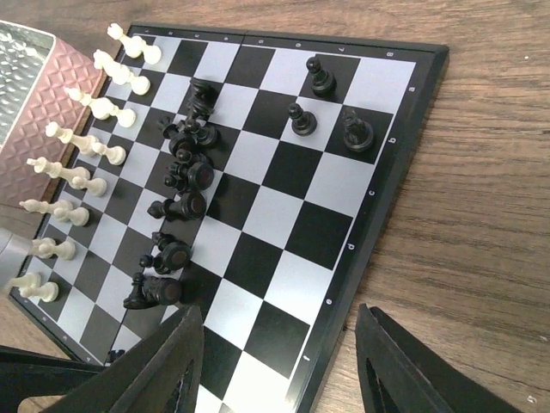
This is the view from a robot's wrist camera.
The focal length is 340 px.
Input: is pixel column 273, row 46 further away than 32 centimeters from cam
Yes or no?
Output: No.
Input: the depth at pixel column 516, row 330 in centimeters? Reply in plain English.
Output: Pixel column 516, row 330 is at a depth of 15.8 centimeters.
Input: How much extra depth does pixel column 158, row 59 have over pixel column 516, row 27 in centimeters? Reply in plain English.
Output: The distance from the camera to pixel column 158, row 59 exceeds that to pixel column 516, row 27 by 9.8 centimeters.
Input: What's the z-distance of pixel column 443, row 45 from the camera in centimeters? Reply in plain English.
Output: The distance between the lens and pixel column 443, row 45 is 18.8 centimeters.
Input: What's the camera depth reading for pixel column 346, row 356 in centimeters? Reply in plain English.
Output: In this image, the depth of pixel column 346, row 356 is roughly 18.7 centimeters.
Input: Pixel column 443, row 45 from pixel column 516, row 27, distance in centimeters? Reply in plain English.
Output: Pixel column 443, row 45 and pixel column 516, row 27 sit about 4.3 centimeters from each other.
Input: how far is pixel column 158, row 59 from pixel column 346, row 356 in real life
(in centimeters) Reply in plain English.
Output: A string stretched from pixel column 346, row 356 to pixel column 158, row 59 would measure 27.1 centimeters.
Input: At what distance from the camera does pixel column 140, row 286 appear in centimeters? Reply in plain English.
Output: The distance between the lens and pixel column 140, row 286 is 23.1 centimeters.
